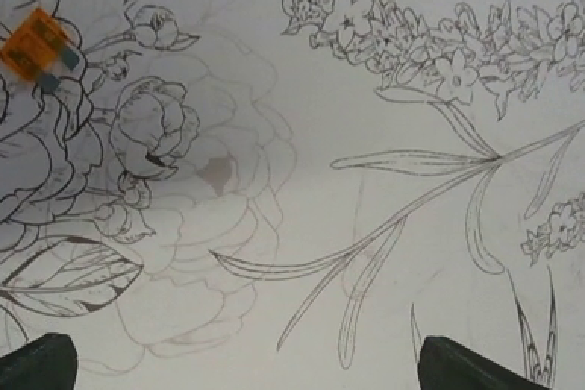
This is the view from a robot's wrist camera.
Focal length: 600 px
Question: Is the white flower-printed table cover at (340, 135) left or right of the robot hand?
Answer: Right.

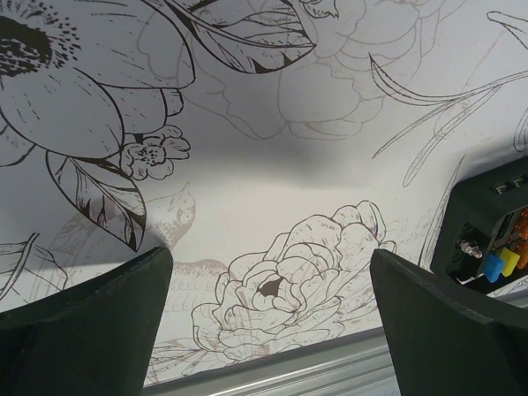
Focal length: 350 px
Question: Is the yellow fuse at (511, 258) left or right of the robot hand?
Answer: Right.

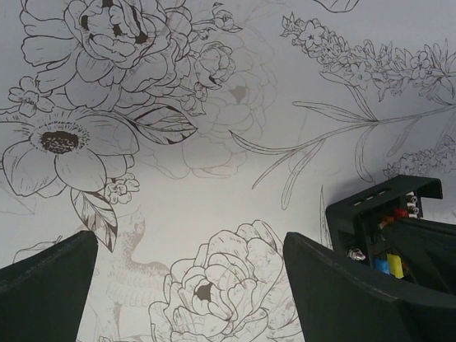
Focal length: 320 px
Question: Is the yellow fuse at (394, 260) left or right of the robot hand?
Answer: Right.

